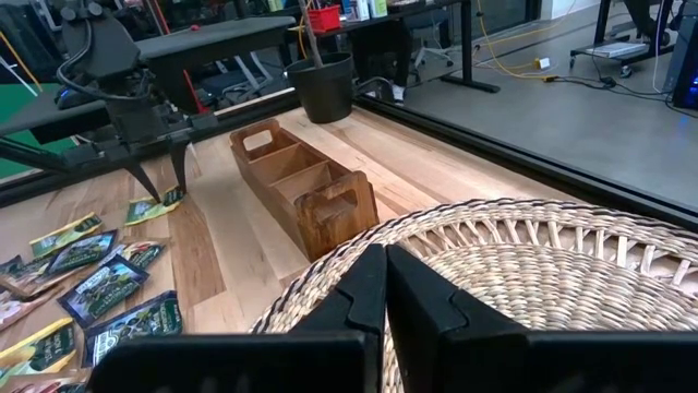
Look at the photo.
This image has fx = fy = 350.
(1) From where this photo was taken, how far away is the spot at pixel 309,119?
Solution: about 26.4 inches
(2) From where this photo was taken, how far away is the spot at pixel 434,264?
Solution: about 11.3 inches
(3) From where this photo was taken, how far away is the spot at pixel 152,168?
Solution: about 23.7 inches
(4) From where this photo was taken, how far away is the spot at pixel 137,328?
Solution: about 11.3 inches
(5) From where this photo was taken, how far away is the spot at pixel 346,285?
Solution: about 3.0 inches
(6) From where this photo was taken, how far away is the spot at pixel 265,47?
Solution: about 41.1 inches
